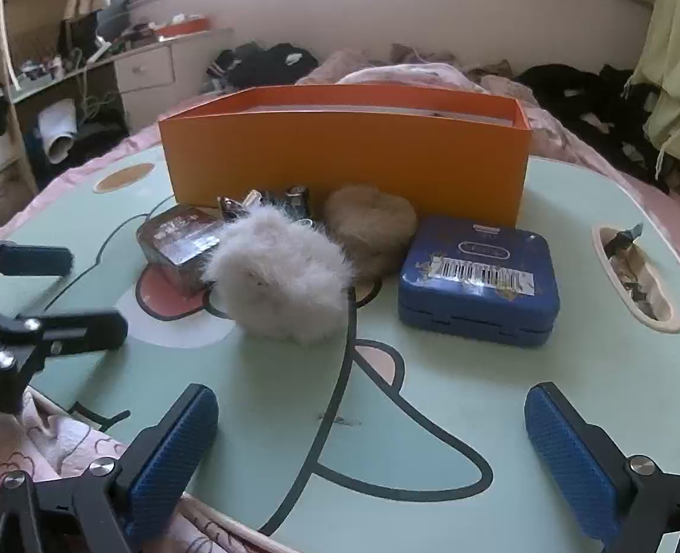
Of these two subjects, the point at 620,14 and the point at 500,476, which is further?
the point at 620,14

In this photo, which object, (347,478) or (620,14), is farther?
(620,14)

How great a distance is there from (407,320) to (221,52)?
169.3cm

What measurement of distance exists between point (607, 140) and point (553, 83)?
301mm

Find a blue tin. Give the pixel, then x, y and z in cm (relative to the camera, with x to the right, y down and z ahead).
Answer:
(479, 282), at (5.2, 0.2, 13.1)

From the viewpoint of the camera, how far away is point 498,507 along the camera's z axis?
0.278 feet

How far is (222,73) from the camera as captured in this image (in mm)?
1331

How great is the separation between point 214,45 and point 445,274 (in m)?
1.685

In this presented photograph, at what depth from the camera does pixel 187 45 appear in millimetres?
1197

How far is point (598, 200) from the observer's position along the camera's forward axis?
0.799 feet

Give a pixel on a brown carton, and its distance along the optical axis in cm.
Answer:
[177,243], 17.4 cm

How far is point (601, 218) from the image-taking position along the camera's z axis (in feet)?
0.718

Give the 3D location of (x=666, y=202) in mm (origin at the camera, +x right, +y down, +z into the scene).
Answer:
(809, -193, 636)

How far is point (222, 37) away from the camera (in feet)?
4.437

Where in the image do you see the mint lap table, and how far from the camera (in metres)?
(431,444), 0.105 metres

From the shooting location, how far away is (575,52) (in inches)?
37.82

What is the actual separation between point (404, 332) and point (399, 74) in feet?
1.933

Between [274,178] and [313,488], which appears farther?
[274,178]

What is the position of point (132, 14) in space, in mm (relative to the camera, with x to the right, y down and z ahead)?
(-1184, -1441, 1408)

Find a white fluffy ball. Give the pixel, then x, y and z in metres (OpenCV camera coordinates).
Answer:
(282, 282), at (-0.020, 0.002, 0.123)

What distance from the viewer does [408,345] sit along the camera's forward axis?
13.8 centimetres

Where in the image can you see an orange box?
(347, 151)
